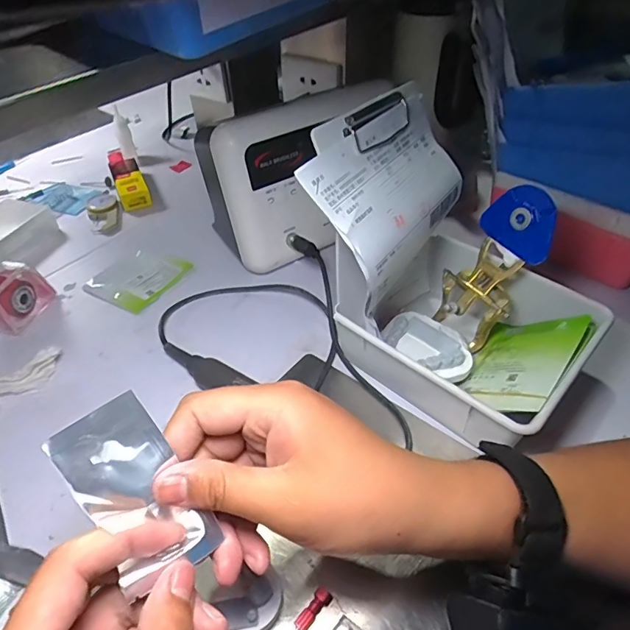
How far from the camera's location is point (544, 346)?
0.364 metres

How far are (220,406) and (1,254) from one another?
415 mm

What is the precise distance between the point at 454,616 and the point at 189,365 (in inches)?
10.68

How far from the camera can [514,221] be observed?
37.5 centimetres

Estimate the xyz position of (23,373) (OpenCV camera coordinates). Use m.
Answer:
(-0.251, 0.051, 0.407)

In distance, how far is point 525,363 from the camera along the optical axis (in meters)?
0.358

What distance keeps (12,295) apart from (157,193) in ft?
0.828

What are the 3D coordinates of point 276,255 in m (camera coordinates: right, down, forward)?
(-0.040, -0.062, 0.484)

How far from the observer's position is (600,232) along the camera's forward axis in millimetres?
459

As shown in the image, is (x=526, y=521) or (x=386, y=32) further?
(x=386, y=32)

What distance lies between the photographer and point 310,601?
285 millimetres

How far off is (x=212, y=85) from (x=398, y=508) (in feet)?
2.108

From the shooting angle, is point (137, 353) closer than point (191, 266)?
Yes

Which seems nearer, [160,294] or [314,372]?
[314,372]

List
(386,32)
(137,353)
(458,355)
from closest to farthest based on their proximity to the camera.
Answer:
(458,355) < (137,353) < (386,32)

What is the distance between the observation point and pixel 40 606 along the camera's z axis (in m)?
0.177

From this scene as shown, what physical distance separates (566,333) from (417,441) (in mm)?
142

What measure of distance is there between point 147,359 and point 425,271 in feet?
0.903

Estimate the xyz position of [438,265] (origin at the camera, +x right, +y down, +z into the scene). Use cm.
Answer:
(12.0, -4.8, 45.9)

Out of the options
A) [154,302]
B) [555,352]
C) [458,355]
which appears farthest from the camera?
[154,302]

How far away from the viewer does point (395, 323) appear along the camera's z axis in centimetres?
41.3

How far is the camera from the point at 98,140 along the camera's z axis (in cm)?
72.4

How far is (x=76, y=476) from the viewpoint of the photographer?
216mm
